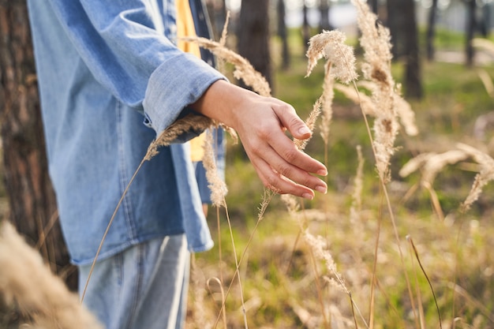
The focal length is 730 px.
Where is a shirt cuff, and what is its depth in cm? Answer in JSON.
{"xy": [176, 89], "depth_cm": 97.7}
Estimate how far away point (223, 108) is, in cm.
94.7
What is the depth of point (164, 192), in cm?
132.3
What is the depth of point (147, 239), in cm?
127.6
